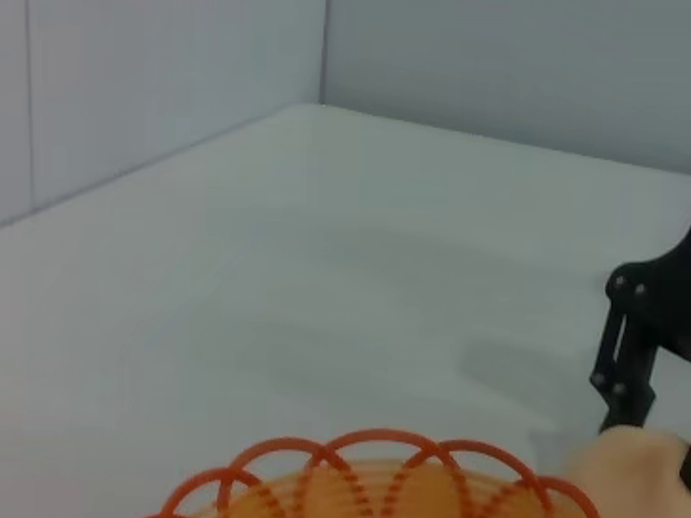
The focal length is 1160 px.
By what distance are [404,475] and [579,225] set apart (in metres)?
0.413

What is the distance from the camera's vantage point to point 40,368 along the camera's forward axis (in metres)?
0.506

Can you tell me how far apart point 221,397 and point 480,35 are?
501 mm

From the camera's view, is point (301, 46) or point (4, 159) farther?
point (301, 46)

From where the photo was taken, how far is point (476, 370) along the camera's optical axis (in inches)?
21.42

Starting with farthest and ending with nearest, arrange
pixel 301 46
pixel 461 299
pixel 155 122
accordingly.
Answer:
1. pixel 301 46
2. pixel 155 122
3. pixel 461 299

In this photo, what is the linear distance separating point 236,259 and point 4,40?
163 millimetres

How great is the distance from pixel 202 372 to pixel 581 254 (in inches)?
11.26

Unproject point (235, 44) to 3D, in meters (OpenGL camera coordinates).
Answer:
(-0.077, 0.150, -0.829)

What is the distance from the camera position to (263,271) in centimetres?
63.1

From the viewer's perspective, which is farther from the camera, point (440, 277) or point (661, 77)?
point (661, 77)

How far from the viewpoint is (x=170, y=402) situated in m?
0.488

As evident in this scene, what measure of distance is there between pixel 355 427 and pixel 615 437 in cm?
11.5

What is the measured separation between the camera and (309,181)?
78.5cm

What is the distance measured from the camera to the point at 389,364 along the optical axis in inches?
21.33

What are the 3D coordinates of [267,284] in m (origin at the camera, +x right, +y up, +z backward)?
(-0.041, -0.014, -0.615)

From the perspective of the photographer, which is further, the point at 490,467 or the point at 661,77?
the point at 661,77

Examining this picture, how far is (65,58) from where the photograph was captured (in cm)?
66.0

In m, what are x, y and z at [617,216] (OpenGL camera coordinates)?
(0.184, 0.029, -0.785)

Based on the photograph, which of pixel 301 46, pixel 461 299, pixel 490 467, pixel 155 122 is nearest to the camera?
pixel 490 467

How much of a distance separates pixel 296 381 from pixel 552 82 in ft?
1.532

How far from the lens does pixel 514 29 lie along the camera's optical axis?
2.954 feet

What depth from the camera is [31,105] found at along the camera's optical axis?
0.644 metres
